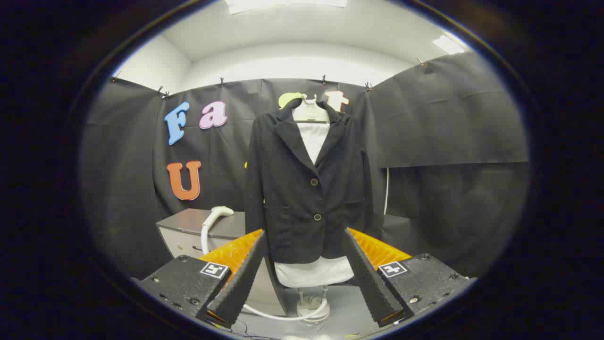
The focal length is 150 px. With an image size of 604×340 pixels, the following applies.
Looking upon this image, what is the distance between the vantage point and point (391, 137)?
86.6 centimetres

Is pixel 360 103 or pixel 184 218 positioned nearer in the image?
pixel 184 218

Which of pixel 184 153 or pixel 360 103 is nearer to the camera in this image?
pixel 184 153

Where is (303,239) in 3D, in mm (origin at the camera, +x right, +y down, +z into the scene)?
(-8, 243, 437)

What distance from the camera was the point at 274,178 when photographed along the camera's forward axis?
0.449 meters

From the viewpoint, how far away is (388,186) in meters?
1.004

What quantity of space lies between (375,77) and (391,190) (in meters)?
1.217

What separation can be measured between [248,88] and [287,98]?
0.300m

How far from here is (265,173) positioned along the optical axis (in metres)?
0.448

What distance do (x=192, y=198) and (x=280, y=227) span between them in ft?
2.439

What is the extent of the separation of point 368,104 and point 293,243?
4.081 feet

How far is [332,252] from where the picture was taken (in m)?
0.441

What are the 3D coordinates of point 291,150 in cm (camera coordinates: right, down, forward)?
(-4.3, -7.4, 45.6)

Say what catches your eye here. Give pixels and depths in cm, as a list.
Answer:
- soft jacket [306, 189]: 45.9 cm

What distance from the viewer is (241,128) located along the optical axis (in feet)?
2.781

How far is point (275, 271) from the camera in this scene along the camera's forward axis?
41.8cm

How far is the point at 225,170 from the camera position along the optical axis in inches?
32.45

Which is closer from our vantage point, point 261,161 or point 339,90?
point 261,161
